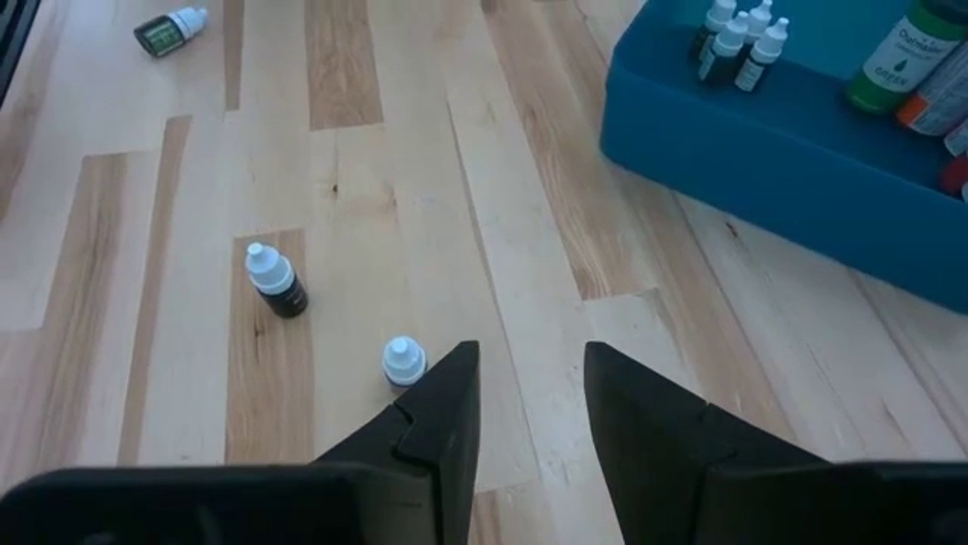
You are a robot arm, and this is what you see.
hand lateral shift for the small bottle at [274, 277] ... 104 millimeters to the left
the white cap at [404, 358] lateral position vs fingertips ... 42 millimeters to the left
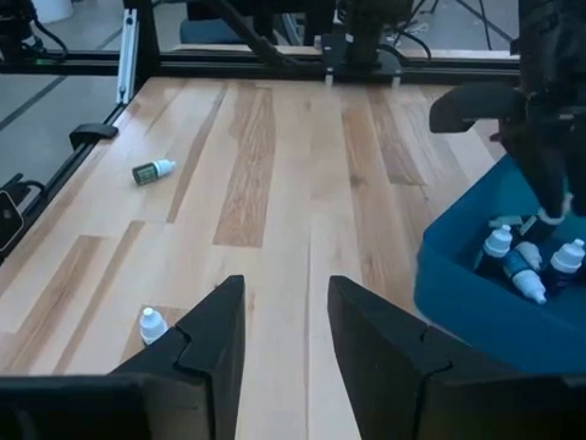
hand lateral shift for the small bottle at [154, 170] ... 116 millimeters to the left
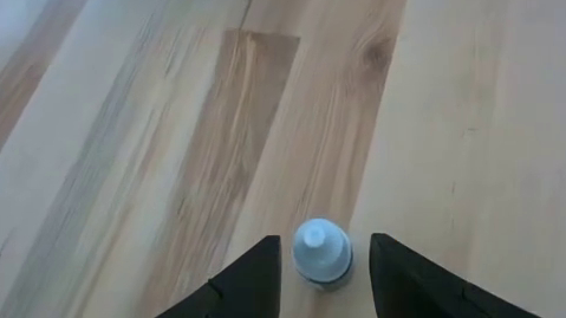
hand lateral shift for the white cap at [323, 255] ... 1 millimeter to the left
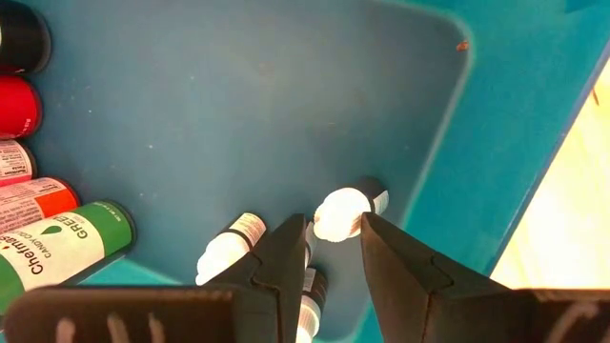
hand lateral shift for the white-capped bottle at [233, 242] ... 40 millimeters to the left
